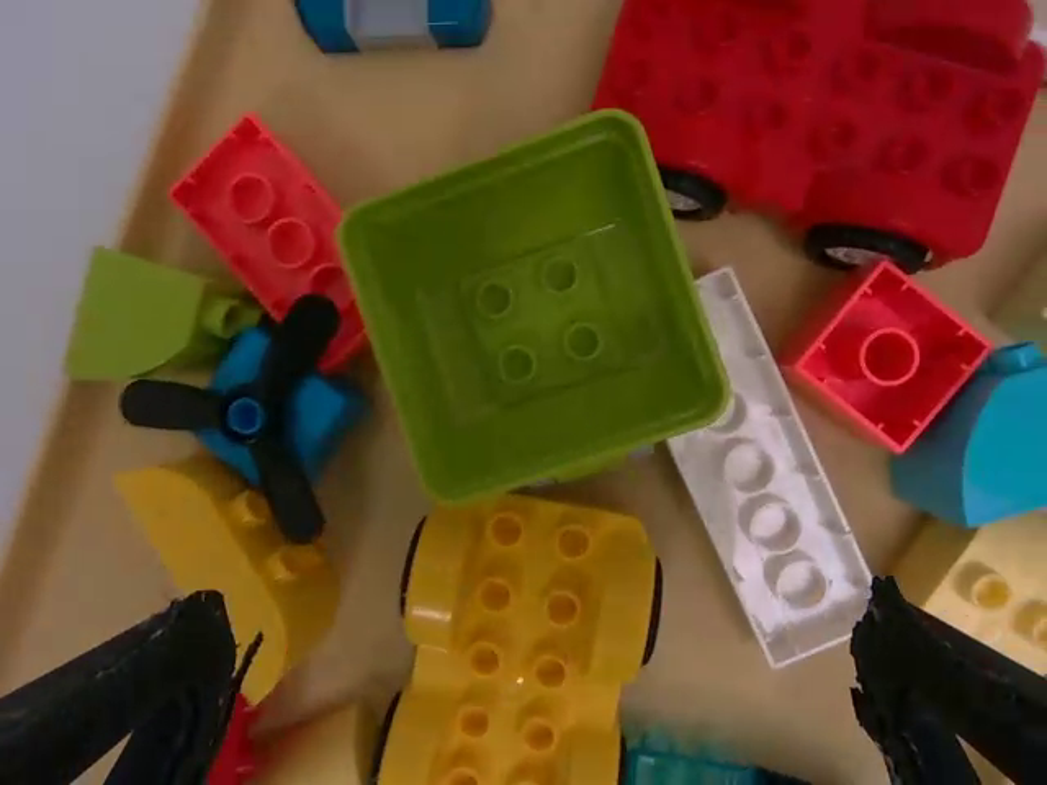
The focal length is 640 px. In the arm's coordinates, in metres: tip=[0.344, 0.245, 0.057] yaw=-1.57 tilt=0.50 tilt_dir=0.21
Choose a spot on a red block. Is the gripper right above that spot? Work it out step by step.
Red block: pixel (264, 211)
Spot straight below the gripper: (569, 548)
Error right in the picture ≈ -0.080 m
Error up in the picture ≈ 0.086 m
Picture right, in the arm's axes = (cos(yaw), sin(yaw)) = (cos(-1.57), sin(-1.57)) = (0.001, -1.000)
Picture up, in the arm's axes = (-sin(yaw), cos(yaw)) = (1.000, 0.001)
Move = error right × picture right + error up × picture up = -0.080 × (0.001, -1.000) + 0.086 × (1.000, 0.001) = (0.086, 0.080) m
Target = tip + move = (0.344, 0.245) + (0.086, 0.080) = (0.430, 0.325) m
Length of the move = √(0.086² + 0.080²) = 0.117 m
Lined up (within 0.02 m)? 0.117 ≥ 0.02, so no
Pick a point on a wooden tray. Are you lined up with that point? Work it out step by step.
Wooden tray: pixel (377, 121)
Spot straight below the gripper: (569, 548)
Error right in the picture ≈ -0.053 m
Error up in the picture ≈ 0.114 m
Picture right, in the arm's axes = (cos(yaw), sin(yaw)) = (cos(-1.57), sin(-1.57)) = (0.001, -1.000)
Picture up, in the arm's axes = (-sin(yaw), cos(yaw)) = (1.000, 0.001)
Move = error right × picture right + error up × picture up = -0.053 × (0.001, -1.000) + 0.114 × (1.000, 0.001) = (0.114, 0.053) m
Target = tip + move = (0.344, 0.245) + (0.114, 0.053) = (0.458, 0.298) m
Length of the move = √(0.114² + 0.053²) = 0.126 m
Lined up (within 0.02 m)? 0.126 ≥ 0.02, so no
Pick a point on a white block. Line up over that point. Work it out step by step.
White block: pixel (754, 475)
Spot straight below the gripper: (569, 548)
Error right in the picture ≈ 0.046 m
Error up in the picture ≈ 0.017 m
Picture right, in the arm's axes = (cos(yaw), sin(yaw)) = (cos(-1.57), sin(-1.57)) = (0.001, -1.000)
Picture up, in the arm's axes = (-sin(yaw), cos(yaw)) = (1.000, 0.001)
Move = error right × picture right + error up × picture up = 0.046 × (0.001, -1.000) + 0.017 × (1.000, 0.001) = (0.017, -0.046) m
Target = tip + move = (0.344, 0.245) + (0.017, -0.046) = (0.361, 0.199) m
Length of the move = √(0.017² + (-0.046)²) = 0.049 m
Lined up before the move (within 0.02 m)? 0.049 ≥ 0.02, so no
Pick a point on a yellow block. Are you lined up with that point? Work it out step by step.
Yellow block: pixel (213, 532)
Spot straight below the gripper: (569, 548)
Error right in the picture ≈ -0.085 m
Error up in the picture ≈ 0.004 m
Picture right, in the arm's axes = (cos(yaw), sin(yaw)) = (cos(-1.57), sin(-1.57)) = (0.001, -1.000)
Picture up, in the arm's axes = (-sin(yaw), cos(yaw)) = (1.000, 0.001)
Move = error right × picture right + error up × picture up = -0.085 × (0.001, -1.000) + 0.004 × (1.000, 0.001) = (0.004, 0.085) m
Target = tip + move = (0.344, 0.245) + (0.004, 0.085) = (0.348, 0.330) m
Length of the move = √(0.004² + 0.085²) = 0.085 m
Lined up (within 0.02 m)? 0.085 ≥ 0.02, so no
